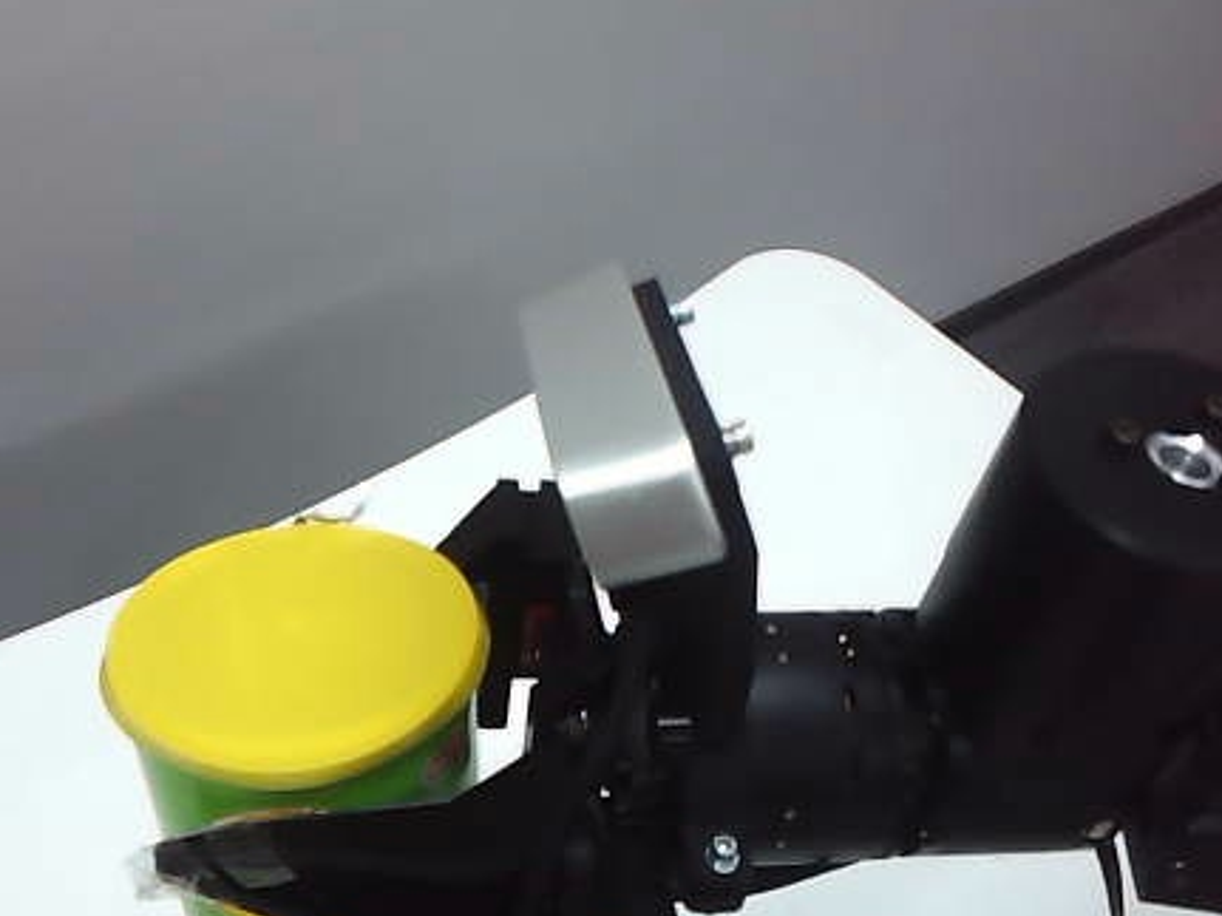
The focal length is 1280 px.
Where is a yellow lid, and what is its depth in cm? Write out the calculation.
Pixel: (287, 656)
Edge pixels: (103, 688), (483, 625)
Apparent size = √((483 − 103)² + (688 − 625)²) = 385 px
True size ≈ 7.0 cm
Depth = focal length × true size / apparent size = 1280 × 7.0 / 385 = 23.3 cm
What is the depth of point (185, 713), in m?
0.227
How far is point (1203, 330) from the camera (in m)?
1.810
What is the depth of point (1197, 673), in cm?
23.0
